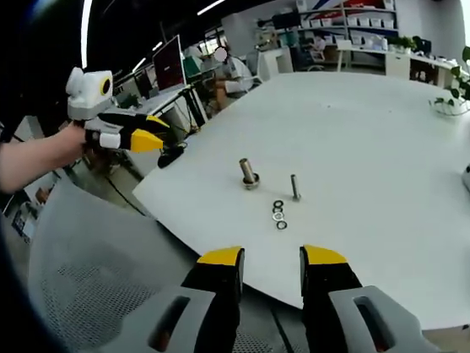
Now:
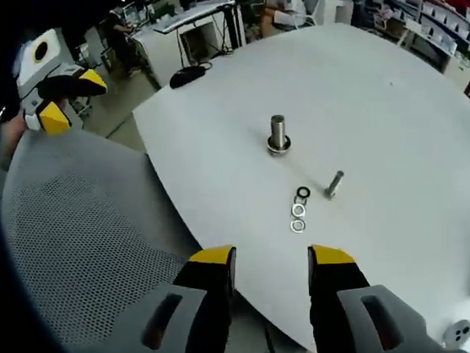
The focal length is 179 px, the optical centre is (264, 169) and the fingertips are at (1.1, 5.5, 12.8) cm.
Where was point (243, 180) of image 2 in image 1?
[232, 211]
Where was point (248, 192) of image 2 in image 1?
[238, 217]
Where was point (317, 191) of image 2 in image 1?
[288, 199]
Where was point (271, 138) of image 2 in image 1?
[245, 178]
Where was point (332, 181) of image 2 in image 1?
[293, 185]
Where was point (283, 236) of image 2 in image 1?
[272, 235]
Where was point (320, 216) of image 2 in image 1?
[296, 215]
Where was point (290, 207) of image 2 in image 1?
[271, 216]
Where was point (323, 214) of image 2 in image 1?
[298, 214]
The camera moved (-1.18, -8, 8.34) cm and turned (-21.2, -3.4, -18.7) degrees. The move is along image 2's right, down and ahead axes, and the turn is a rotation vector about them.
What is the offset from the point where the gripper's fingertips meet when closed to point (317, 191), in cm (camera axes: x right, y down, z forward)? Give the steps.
In image 1: (288, 199)
Lens distortion: small
Without the rotation = (288, 199) rotated by (21.2, 3.4, 18.7) degrees = (299, 141)
Disparity in y = 141 − 191 = -50 px
Pixels from centre = 141 − 169 = -28 px
Depth = (focal length × move down − pixels from centre × move ahead) / disparity = (179 × (-8) − (-28) × 8.34) / (-50) = (-1432 − (-233.52)) / (-50) = -1198.48 / (-50) = 24.0 cm
Right of the camera ≈ 7.4 cm
Down from the camera ≈ 3.0 cm
Offset = (right, down, depth) − fingertips = (7.4, 3.0, 24.0) − (1.1, 5.5, 12.8) = (6.3, -2.5, 11.2) cm
Between the fingers? no
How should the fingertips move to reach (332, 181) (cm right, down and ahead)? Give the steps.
In image 1: (293, 185)
Lens distortion: small
Without the rotation = (293, 185) rotated by (21.2, 3.4, 18.7) degrees = (309, 129)
Disparity in y = 129 − 181 = -52 px
Pixels from centre = 129 − 169 = -40 px
Depth = (focal length × move down − pixels from centre × move ahead) / disparity = (179 × (-8) − (-40) × 8.34) / (-52) = (-1432 − (-333.6)) / (-52) = -1098.4 / (-52) = 21.1 cm
Right of the camera ≈ 8.6 cm
Down from the camera ≈ 1.5 cm
Offset = (right, down, depth) − fingertips = (8.6, 1.5, 21.1) − (1.1, 5.5, 12.8) = (7.5, -4.0, 8.3) cm
Between the fingers? no
